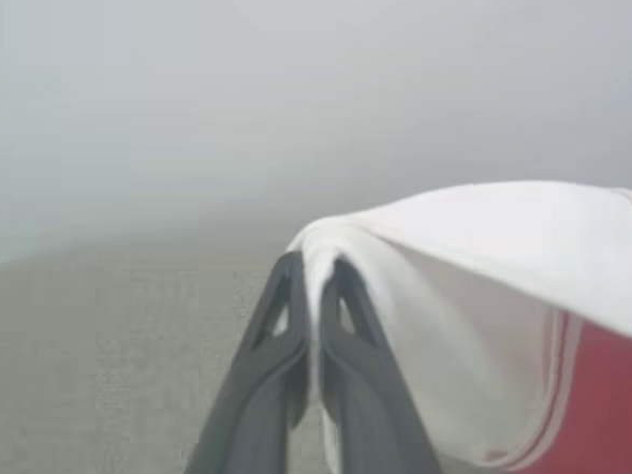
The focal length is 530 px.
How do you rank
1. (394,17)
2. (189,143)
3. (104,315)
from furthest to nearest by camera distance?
1. (189,143)
2. (394,17)
3. (104,315)

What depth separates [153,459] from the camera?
31.3 cm

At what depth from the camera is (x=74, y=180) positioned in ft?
1.928

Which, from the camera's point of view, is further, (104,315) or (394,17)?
(394,17)

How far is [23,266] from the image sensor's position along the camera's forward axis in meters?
0.473

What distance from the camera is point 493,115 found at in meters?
0.543

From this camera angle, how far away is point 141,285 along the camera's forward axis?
1.439ft

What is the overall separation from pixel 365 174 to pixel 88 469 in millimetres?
392

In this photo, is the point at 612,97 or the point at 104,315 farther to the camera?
the point at 612,97

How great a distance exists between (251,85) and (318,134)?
85 mm

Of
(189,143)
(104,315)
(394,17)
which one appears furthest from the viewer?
(189,143)

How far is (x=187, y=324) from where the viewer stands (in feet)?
1.313

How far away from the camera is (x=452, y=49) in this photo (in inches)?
19.72

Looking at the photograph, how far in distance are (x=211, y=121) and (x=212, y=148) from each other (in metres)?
0.031

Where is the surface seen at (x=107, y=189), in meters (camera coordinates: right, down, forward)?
(-0.235, -0.054, 0.595)

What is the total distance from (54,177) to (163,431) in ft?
1.227

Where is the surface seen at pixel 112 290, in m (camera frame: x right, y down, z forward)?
(-0.168, 0.044, 0.436)

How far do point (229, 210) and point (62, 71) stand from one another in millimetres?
221

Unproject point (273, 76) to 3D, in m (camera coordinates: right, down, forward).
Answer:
(-0.043, -0.158, 0.516)

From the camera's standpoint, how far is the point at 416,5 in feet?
1.561

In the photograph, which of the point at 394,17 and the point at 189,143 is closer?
the point at 394,17

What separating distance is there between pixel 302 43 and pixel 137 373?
32.7 cm

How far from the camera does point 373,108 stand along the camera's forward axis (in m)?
0.537
